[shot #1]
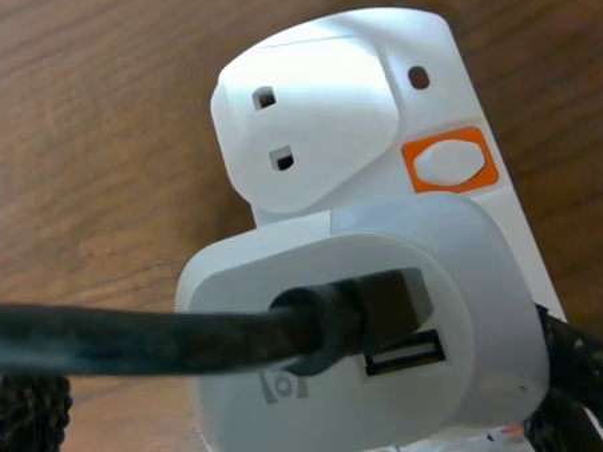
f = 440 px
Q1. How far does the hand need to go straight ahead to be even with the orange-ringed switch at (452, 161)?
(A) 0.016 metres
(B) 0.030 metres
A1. B

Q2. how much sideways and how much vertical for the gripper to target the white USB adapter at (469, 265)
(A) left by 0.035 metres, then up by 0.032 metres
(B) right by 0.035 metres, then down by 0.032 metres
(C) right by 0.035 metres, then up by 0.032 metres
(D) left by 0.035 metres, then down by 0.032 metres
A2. C

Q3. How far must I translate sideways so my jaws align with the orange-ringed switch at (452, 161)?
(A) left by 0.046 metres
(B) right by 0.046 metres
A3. B

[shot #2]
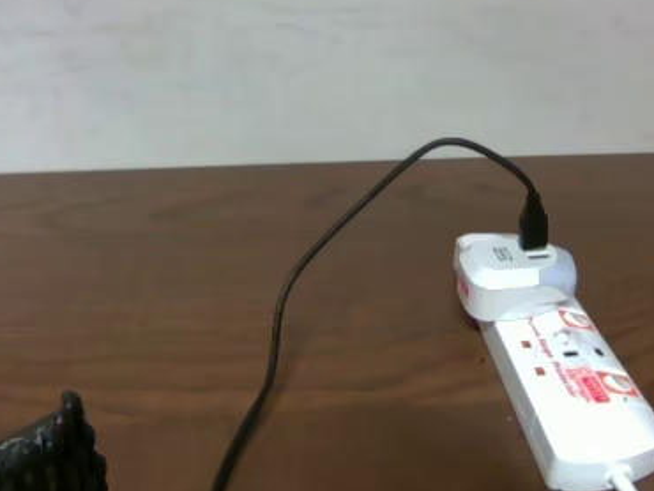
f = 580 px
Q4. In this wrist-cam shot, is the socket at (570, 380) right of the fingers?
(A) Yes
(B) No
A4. A

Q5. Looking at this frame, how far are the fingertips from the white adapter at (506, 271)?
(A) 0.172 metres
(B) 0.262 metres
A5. B

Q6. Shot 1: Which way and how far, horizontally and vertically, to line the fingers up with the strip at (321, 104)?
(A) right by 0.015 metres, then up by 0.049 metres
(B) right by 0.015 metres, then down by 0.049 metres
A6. A

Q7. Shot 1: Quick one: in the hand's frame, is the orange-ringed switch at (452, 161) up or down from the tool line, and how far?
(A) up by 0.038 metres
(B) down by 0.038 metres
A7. A

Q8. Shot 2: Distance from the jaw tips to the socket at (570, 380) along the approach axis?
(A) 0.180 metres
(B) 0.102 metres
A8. A

